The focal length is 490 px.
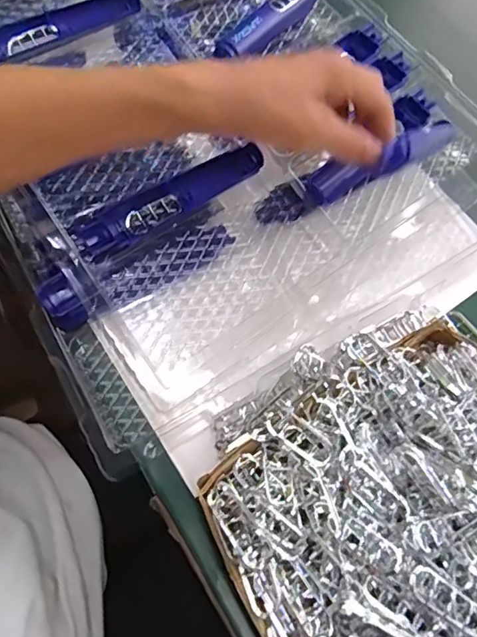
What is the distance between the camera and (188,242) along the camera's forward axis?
0.43 meters

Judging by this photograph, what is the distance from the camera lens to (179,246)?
0.43m

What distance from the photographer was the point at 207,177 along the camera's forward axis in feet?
1.45

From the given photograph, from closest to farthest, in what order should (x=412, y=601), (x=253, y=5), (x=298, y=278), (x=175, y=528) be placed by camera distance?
(x=412, y=601), (x=175, y=528), (x=298, y=278), (x=253, y=5)

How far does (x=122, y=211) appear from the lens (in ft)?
1.37

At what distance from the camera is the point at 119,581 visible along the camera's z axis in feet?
1.52

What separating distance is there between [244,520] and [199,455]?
0.227 feet

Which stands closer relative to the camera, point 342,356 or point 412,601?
point 412,601

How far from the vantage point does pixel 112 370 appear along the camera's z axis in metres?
0.42

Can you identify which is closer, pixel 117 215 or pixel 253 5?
pixel 117 215

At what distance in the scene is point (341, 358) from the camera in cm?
42.0

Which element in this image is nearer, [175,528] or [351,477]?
[351,477]

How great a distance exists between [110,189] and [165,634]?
39.5 cm

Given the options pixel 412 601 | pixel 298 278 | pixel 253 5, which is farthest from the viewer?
pixel 253 5

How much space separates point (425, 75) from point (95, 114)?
354mm

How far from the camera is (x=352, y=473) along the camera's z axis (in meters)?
0.36

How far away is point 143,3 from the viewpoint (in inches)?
18.74

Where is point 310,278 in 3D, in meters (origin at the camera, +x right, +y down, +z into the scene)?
(0.065, -0.038, 0.449)

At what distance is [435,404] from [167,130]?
281 mm

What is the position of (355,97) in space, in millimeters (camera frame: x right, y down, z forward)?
(82, -155, 338)

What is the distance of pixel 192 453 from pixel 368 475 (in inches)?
5.45

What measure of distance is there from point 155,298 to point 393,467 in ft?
0.74

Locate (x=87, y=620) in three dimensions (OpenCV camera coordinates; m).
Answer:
(-0.127, 0.252, 0.433)
